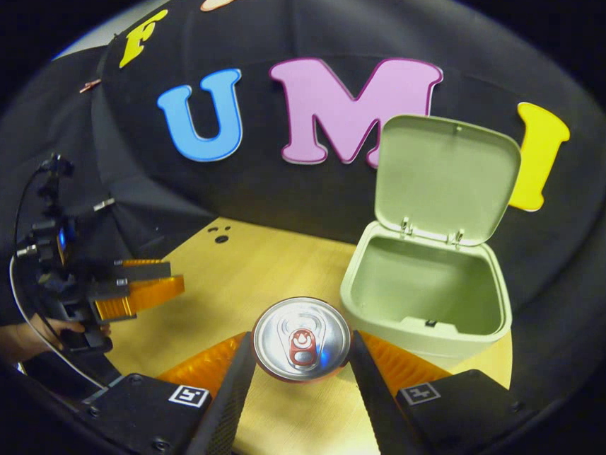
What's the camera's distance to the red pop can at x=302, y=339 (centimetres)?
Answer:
About 11.9 cm.
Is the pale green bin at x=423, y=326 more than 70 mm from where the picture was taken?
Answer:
yep
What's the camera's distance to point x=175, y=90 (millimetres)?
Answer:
Around 465 mm.
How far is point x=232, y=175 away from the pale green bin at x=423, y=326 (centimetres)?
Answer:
It comes to 65.6 cm.
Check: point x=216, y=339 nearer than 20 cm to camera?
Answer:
nope
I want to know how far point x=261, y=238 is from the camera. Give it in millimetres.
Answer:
The camera is 774 mm from point x=261, y=238.
